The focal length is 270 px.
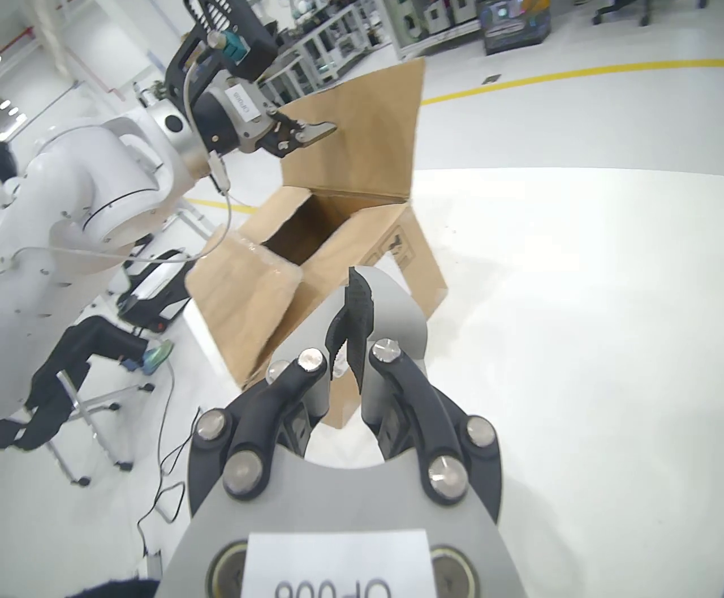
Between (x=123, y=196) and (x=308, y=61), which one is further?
(x=308, y=61)

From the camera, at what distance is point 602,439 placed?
21.2cm

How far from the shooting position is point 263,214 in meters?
0.44

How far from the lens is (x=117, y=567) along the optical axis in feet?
3.62

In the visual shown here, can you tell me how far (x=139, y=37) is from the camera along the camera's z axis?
4.69m

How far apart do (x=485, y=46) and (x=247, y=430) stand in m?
3.18

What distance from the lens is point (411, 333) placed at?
99mm

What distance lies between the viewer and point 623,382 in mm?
225

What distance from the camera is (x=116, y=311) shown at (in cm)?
220.5

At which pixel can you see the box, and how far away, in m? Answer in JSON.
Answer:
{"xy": [396, 249], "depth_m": 0.285}

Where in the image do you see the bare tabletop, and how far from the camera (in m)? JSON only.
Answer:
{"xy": [567, 283], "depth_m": 0.299}

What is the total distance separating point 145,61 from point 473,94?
7.00m

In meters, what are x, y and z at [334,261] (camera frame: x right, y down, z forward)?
(-0.016, -0.031, 0.284)

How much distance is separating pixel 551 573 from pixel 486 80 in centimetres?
268.1

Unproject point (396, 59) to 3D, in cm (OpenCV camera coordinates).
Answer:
(65.1, -311.3, 344.3)

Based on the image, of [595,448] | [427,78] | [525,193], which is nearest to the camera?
[595,448]

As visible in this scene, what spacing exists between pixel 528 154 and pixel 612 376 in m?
1.46

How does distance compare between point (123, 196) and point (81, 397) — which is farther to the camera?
point (81, 397)

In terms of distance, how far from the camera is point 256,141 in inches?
11.16
